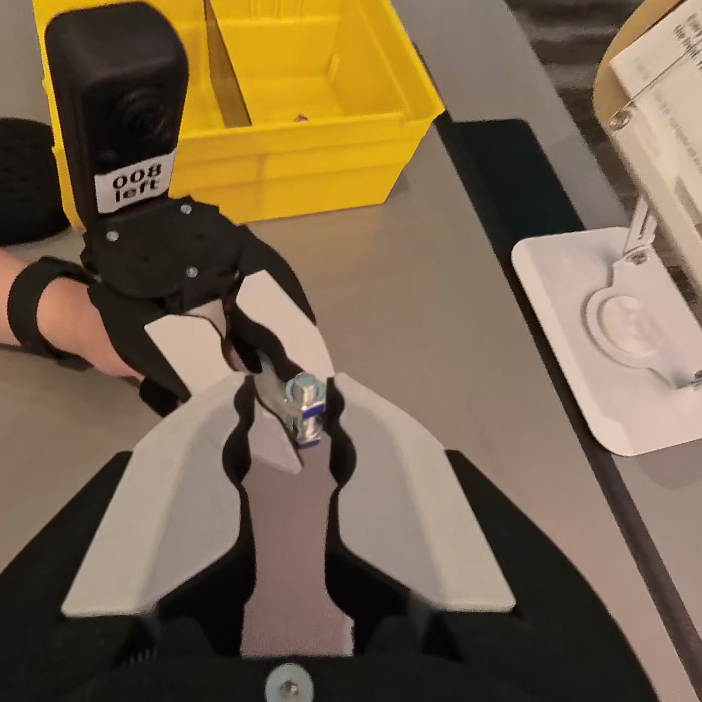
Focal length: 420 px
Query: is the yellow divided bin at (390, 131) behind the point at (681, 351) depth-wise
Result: no
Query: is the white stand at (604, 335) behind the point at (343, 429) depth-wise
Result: yes
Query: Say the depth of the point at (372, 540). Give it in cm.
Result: 7.1 cm
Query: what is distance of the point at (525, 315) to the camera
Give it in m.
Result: 0.429 m
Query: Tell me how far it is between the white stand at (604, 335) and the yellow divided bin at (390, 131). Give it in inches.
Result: 10.5 in
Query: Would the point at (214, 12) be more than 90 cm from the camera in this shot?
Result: no
